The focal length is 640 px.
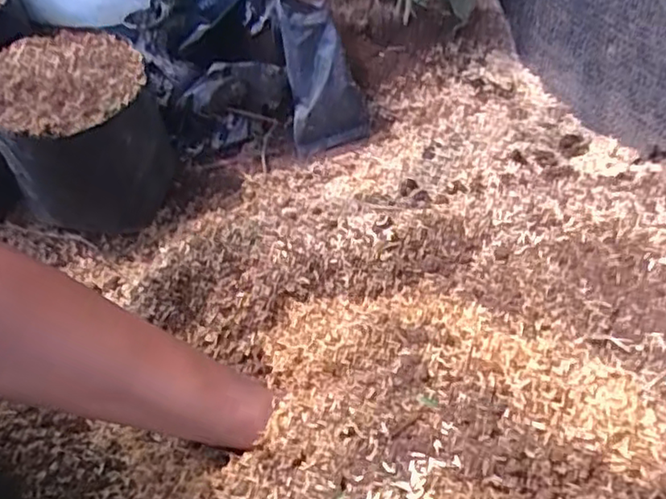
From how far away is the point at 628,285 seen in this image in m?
0.41

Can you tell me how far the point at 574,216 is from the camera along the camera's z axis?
1.673 ft

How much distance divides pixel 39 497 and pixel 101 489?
4.4 centimetres

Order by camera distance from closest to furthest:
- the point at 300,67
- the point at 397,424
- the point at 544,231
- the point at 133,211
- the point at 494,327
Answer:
the point at 397,424
the point at 494,327
the point at 544,231
the point at 133,211
the point at 300,67

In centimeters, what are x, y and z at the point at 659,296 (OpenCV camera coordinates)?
(20.0, 2.9, 38.0)

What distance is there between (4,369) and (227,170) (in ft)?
1.49

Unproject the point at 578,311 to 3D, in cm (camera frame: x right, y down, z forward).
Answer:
(16.8, 4.2, 42.7)

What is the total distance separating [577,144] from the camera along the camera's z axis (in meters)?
0.72

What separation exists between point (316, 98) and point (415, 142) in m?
0.14

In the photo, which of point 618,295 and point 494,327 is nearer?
point 618,295

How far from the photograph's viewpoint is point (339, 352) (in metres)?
0.52

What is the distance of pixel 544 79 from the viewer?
822 mm

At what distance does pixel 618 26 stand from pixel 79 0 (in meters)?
0.64

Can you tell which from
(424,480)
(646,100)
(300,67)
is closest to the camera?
(424,480)

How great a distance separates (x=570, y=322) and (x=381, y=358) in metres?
0.15

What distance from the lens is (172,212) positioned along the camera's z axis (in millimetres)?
753

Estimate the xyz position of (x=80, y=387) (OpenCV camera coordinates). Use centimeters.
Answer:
(-15.4, 8.4, 40.3)

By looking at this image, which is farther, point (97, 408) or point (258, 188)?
point (258, 188)

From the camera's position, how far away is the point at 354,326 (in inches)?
20.42

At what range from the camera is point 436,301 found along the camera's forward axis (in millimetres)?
523

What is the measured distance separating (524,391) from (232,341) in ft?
1.00

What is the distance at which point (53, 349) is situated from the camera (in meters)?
0.39

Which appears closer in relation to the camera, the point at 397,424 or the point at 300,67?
the point at 397,424
